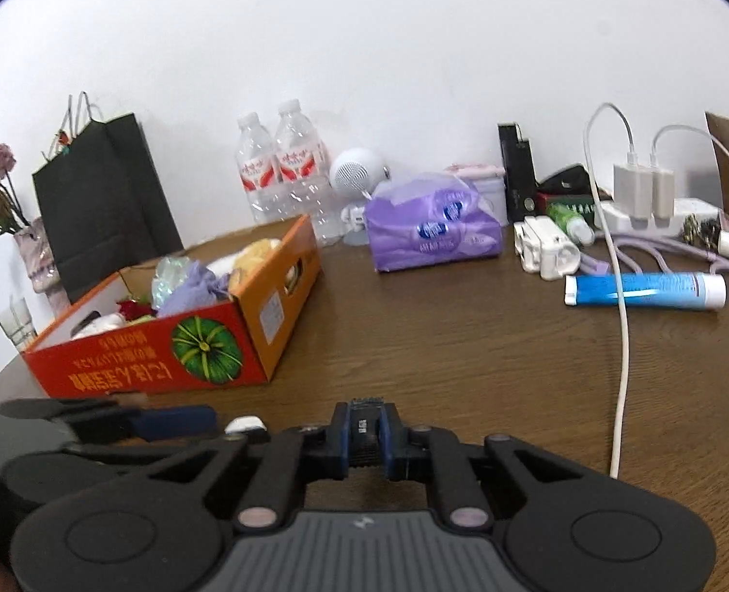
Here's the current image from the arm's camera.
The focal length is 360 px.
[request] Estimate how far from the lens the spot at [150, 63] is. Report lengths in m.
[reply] 0.452 metres.
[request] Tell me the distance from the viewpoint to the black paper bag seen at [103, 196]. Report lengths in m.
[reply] 0.446 metres.
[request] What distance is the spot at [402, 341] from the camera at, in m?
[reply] 0.266 metres.
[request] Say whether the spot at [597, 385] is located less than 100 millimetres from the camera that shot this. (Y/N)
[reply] N.
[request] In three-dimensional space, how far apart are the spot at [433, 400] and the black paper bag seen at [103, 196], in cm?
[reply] 56.2 centimetres.
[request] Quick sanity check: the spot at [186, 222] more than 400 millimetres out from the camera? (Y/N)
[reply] Y.
